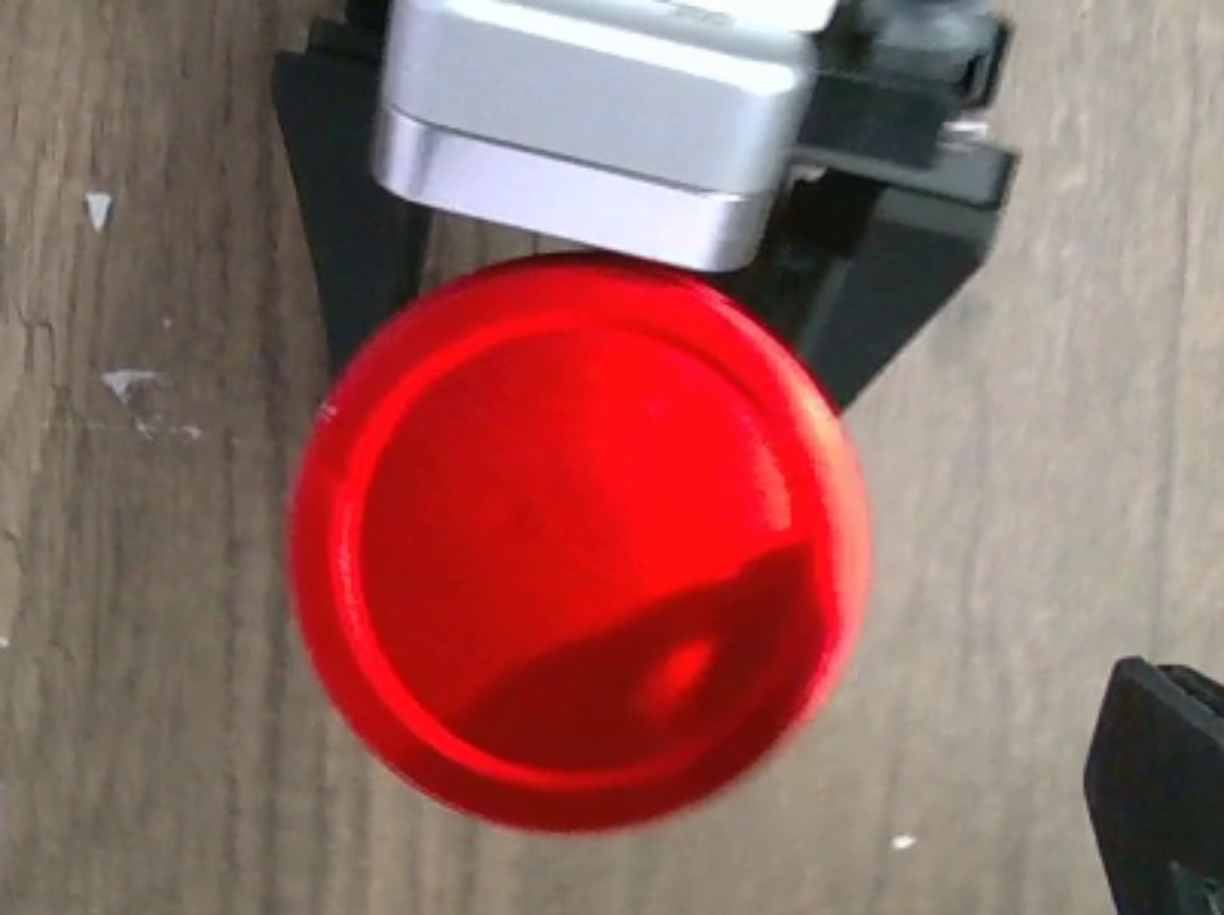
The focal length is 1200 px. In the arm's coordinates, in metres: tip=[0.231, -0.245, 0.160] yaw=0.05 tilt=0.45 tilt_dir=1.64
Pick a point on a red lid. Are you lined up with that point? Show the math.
Red lid: at (578, 513)
Spot straight below the gripper: (544, 631)
Error right in the picture ~ 0.004 m
Error up in the picture ~ 0.013 m
Picture right, in the arm's axes = (cos(yaw), sin(yaw)) = (cos(0.05), sin(0.05)) = (0.999, 0.050)
Picture up, in the arm's axes = (-sin(yaw), cos(yaw)) = (-0.050, 0.999)
Move = error right * picture right + error up * picture up = 0.004 * (0.999, 0.050) + 0.013 * (-0.050, 0.999) = (0.003, 0.013) m
Target = tip + move = (0.231, -0.245) + (0.003, 0.013) = (0.234, -0.232) m
Distance to move = sqrt(0.003**2 + 0.013**2) = 0.013 m
Lined up (within 0.02 m)? 0.013 < 0.02, so yes
